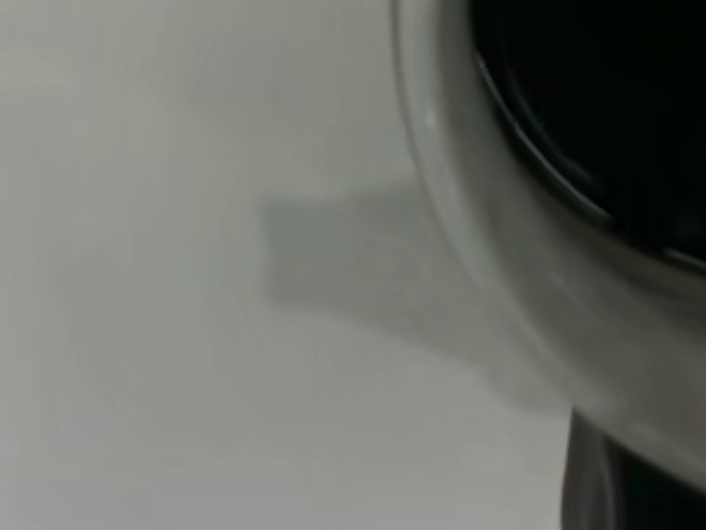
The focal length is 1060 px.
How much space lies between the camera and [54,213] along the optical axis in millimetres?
211

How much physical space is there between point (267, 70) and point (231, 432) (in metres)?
0.082

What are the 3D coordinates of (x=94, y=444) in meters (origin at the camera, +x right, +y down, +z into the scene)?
(-0.058, 0.040, 0.236)

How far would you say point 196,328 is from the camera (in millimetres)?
217

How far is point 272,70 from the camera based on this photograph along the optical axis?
0.188 meters

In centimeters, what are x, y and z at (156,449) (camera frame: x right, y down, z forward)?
(-4.3, 4.1, 23.4)

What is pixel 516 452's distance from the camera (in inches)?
8.51

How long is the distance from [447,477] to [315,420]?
2.9cm

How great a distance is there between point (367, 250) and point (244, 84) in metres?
0.039

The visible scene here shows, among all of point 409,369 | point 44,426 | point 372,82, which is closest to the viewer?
point 372,82

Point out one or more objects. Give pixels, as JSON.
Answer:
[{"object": "coffee", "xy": [677, 16]}]

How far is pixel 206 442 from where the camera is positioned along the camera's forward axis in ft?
0.756

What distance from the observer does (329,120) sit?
7.51 inches

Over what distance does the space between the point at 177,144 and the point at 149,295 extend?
0.035m

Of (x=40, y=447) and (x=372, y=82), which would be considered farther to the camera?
(x=40, y=447)

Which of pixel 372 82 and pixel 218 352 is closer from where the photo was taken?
pixel 372 82

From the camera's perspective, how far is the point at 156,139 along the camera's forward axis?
0.199 meters

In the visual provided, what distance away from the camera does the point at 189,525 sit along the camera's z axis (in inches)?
9.54
